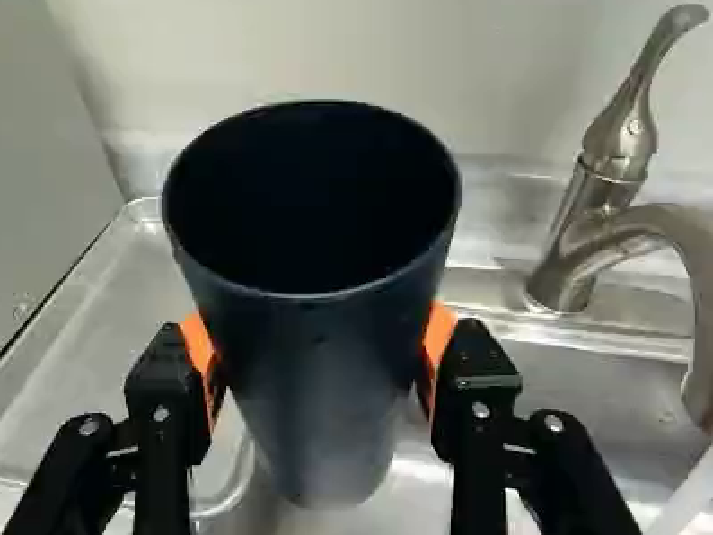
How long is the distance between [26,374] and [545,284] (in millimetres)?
472

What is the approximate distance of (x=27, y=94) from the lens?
328mm

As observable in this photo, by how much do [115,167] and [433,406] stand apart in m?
0.503

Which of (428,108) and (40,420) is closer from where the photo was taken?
(40,420)

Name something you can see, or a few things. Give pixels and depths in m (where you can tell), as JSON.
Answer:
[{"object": "dark cup", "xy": [327, 404]}, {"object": "tray", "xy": [85, 334], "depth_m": 0.399}]

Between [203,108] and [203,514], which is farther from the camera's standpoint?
[203,108]

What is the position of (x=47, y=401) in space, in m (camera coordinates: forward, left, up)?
(0.352, 0.261, -0.113)

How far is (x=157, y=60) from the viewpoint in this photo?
42.4 cm

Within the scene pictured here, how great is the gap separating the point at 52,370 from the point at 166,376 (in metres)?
0.334

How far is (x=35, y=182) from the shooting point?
35.2 cm

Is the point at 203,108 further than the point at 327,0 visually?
Yes

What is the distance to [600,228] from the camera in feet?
1.059

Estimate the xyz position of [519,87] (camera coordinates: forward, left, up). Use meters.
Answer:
(0.409, -0.154, 0.173)

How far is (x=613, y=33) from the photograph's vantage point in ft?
1.208

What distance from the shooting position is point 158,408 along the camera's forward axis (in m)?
0.121

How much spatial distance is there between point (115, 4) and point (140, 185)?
205 mm

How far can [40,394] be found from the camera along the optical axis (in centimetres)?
35.6

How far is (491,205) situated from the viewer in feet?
1.561
